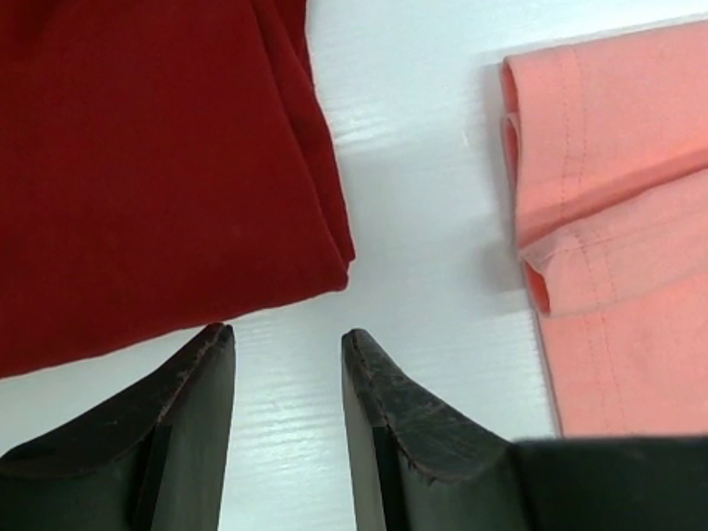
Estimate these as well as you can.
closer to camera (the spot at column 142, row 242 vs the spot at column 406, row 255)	spot at column 142, row 242
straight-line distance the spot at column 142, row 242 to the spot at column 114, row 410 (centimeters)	11.8
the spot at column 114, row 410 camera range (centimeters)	9.0
